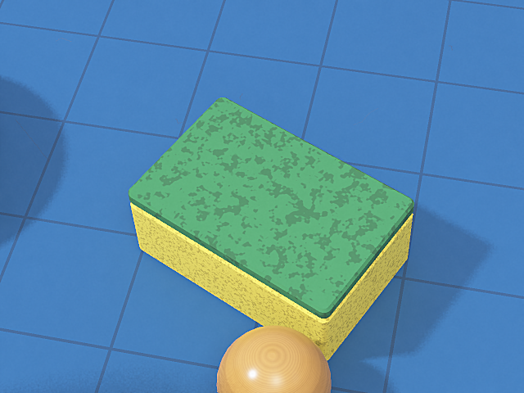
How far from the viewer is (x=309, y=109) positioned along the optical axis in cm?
50.3

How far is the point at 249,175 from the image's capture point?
1.426ft

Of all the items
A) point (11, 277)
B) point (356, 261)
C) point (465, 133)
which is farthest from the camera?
point (465, 133)

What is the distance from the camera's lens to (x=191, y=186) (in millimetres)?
433

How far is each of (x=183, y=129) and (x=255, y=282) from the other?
10.6 cm

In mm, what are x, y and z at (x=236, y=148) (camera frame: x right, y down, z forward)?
(-10, -18, 443)

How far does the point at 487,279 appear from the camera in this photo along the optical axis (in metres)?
0.45

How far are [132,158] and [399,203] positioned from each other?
0.12 m

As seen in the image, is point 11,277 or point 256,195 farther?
point 11,277

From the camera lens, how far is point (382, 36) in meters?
0.53

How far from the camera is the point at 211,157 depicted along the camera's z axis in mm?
440

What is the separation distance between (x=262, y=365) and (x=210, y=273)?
0.193 feet

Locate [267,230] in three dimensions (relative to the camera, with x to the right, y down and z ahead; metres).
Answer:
(0.002, 0.012, 0.420)

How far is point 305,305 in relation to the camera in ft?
1.32

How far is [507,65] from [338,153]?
0.294 ft

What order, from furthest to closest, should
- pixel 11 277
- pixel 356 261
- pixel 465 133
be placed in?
pixel 465 133 > pixel 11 277 > pixel 356 261

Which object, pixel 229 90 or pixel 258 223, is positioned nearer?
pixel 258 223

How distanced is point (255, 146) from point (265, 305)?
62 millimetres

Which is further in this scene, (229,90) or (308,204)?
(229,90)

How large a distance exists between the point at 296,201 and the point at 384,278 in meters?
0.05

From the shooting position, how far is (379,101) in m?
0.51

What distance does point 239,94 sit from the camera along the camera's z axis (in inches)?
20.06

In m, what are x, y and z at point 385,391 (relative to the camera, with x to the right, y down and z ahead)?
(0.045, 0.071, 0.423)
